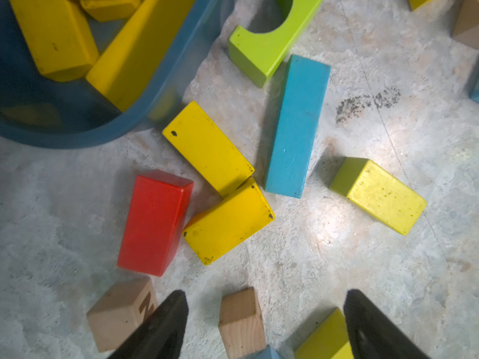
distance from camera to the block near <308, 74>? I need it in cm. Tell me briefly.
Maybe 13.6 centimetres.
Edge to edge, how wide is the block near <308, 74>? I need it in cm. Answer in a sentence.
I'd estimate 2.8 centimetres.
